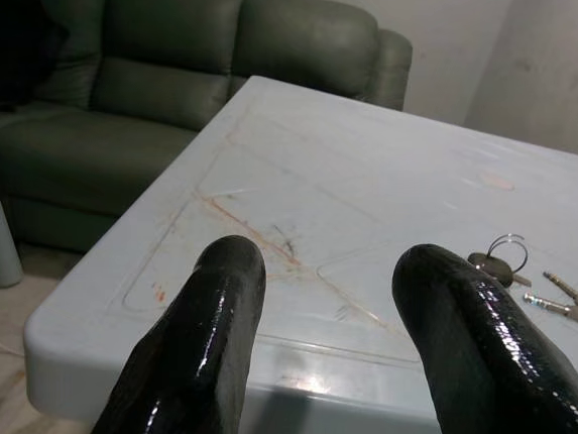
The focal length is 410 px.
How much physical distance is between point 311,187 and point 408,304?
1.019ft

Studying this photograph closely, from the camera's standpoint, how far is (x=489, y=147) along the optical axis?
764mm

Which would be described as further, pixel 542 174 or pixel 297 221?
pixel 542 174

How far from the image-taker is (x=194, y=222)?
29.3cm

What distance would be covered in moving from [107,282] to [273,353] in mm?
97

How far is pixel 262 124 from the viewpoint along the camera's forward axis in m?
0.567

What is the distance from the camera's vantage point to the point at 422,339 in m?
0.090

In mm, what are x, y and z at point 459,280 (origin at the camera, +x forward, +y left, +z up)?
(76, -32, -12)

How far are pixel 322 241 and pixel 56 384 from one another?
0.620 feet

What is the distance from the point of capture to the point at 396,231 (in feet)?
1.162

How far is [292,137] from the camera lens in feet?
1.779

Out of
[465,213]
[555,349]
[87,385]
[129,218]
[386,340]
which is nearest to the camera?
[555,349]

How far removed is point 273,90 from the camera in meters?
0.786

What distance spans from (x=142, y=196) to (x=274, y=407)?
0.646ft

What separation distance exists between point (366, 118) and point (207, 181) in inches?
18.60

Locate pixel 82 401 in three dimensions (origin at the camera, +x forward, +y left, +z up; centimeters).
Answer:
(17.7, 8.9, -7.9)

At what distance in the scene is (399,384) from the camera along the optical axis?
0.197 metres

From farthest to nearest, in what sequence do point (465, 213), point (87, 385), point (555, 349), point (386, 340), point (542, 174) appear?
point (542, 174) > point (465, 213) > point (386, 340) > point (87, 385) > point (555, 349)

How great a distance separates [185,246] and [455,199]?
0.327 meters

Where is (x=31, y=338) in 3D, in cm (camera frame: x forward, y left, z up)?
(17.9, 11.1, -5.2)

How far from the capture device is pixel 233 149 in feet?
1.482

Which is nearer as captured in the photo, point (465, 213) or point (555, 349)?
point (555, 349)

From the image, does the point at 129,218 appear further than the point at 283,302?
Yes
